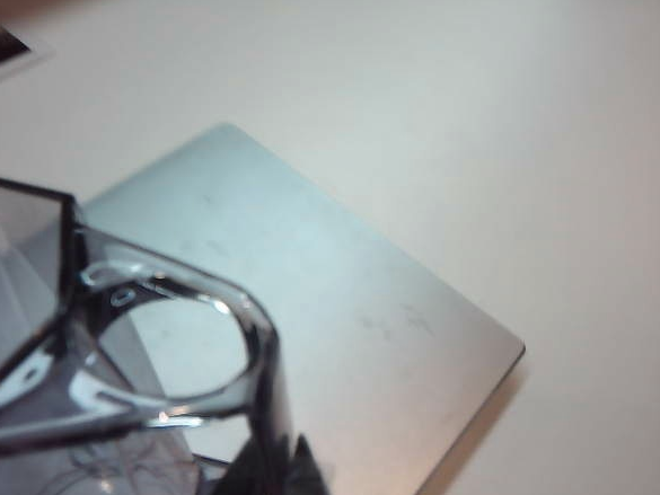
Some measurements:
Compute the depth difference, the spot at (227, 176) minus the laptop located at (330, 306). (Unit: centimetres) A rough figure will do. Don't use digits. four centimetres
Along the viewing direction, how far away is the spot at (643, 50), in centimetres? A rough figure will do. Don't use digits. forty-six centimetres
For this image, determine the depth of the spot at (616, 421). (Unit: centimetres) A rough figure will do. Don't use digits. twenty-six centimetres
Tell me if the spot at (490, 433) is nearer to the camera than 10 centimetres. no
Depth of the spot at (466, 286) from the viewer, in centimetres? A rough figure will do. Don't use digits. thirty centimetres
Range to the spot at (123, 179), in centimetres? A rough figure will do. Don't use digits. thirty-two centimetres
